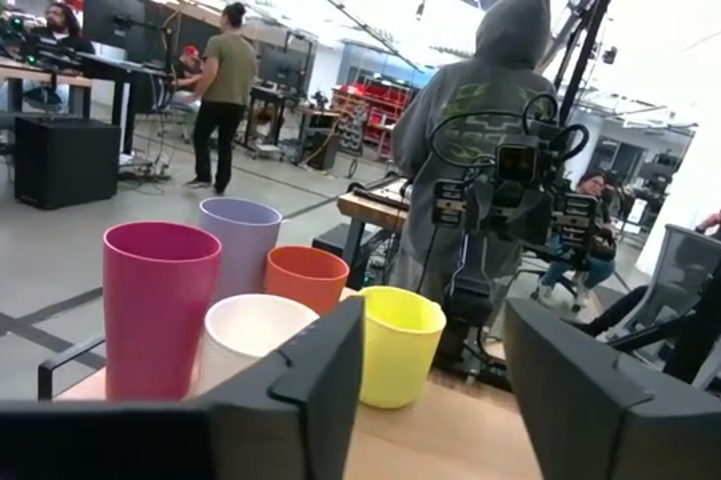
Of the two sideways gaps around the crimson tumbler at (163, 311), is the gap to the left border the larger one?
no
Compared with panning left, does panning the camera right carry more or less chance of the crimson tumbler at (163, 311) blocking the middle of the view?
less
